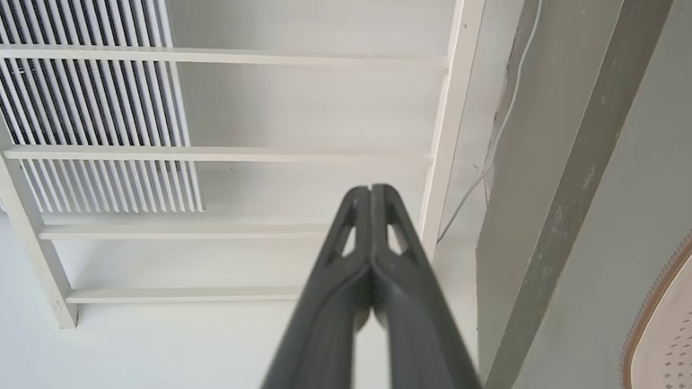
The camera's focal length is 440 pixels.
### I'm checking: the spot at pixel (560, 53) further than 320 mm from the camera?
Yes

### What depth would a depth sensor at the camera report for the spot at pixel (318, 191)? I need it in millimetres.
1181 mm

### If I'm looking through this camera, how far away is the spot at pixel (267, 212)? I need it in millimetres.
1163 mm

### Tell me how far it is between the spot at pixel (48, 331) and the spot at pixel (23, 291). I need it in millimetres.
123 mm

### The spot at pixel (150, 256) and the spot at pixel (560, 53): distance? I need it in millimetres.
1008 mm

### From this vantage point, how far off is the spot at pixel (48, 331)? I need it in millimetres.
1106 mm

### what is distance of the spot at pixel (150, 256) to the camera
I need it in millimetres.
1104 mm

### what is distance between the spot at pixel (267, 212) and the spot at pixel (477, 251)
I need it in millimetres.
556 mm

